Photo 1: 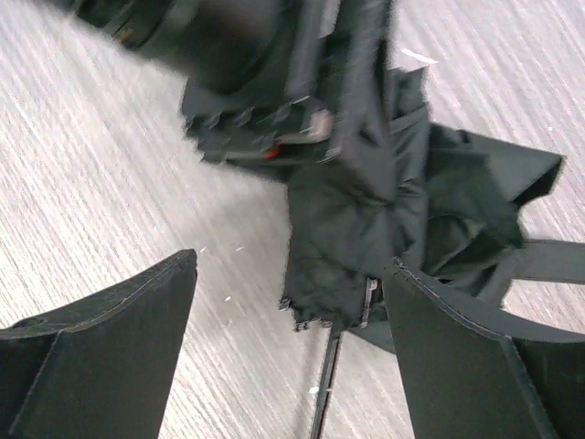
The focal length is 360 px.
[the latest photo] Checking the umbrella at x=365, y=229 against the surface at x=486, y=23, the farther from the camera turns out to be the surface at x=486, y=23.
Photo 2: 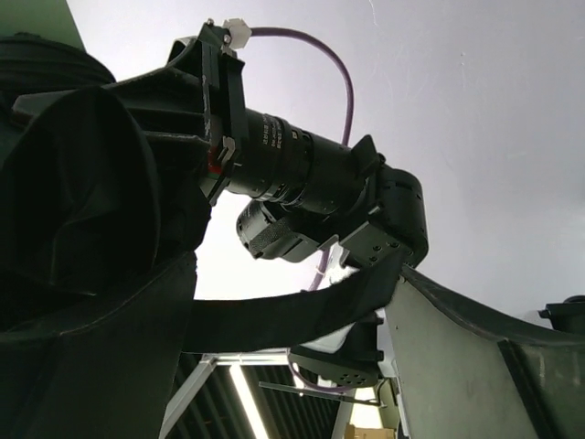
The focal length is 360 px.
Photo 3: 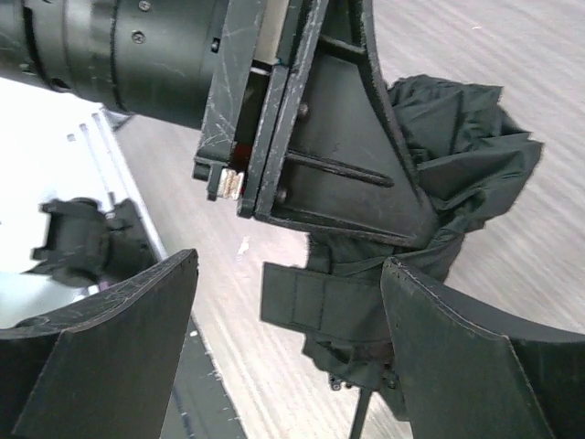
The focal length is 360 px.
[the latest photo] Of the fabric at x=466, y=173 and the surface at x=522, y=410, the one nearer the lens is the surface at x=522, y=410.
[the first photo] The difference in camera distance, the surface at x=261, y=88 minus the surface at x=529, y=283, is -118 millimetres.
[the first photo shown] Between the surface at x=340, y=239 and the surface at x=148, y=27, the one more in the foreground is the surface at x=148, y=27.
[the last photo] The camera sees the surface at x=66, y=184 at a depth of 593 millimetres.
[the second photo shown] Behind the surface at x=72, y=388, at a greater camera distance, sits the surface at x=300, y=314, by 63 millimetres.
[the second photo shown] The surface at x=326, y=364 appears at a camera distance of 438 millimetres.
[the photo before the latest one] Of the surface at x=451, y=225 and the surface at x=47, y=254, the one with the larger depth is the surface at x=451, y=225.
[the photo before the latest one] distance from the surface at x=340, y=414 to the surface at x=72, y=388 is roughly 5036 millimetres
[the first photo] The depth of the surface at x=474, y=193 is 200 millimetres.
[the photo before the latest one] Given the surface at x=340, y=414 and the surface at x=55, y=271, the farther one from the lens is the surface at x=340, y=414.
